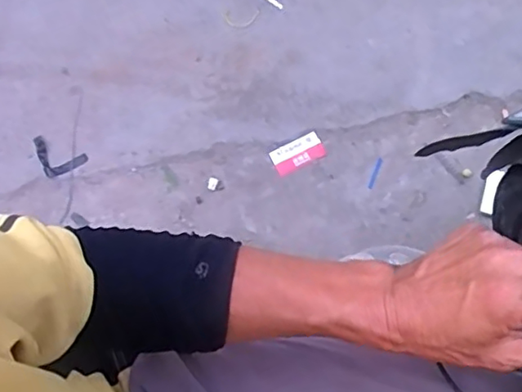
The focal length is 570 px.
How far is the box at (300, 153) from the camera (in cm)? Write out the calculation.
Edges: (273, 165), (321, 142)
Physical size ≈ 9.4 cm
Size in pixels = sqrt((321 - 273)^2 + (165 - 142)^2) = 53 px
Distance from the camera = focal length * physical size / size in pixels = 570 * 9.4 / 53 = 101.1 cm
